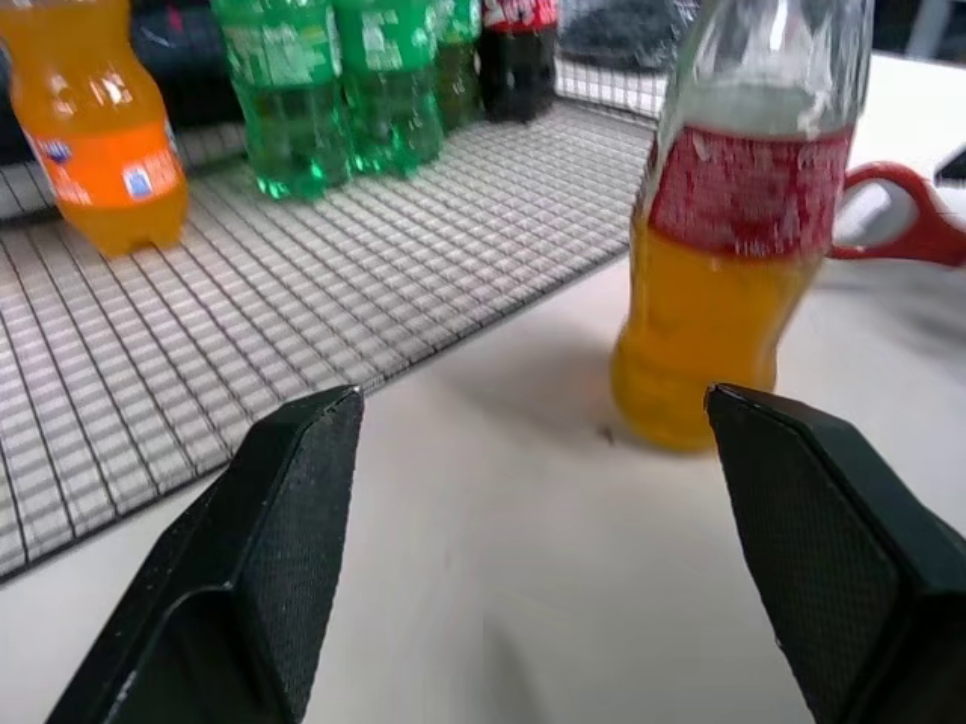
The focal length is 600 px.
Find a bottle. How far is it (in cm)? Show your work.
Position in the image: (732, 214)
Opposite edges: (638, 193), (831, 238)
Span in the image = √((831 - 638)² + (238 - 193)²) = 198 px
Real span ≈ 5.3 cm
Depth = focal length · real span / span in the image = 600 · 5.3 / 198 = 16.1 cm
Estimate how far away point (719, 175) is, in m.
0.151
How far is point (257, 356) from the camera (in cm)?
24.8
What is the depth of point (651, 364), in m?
0.197
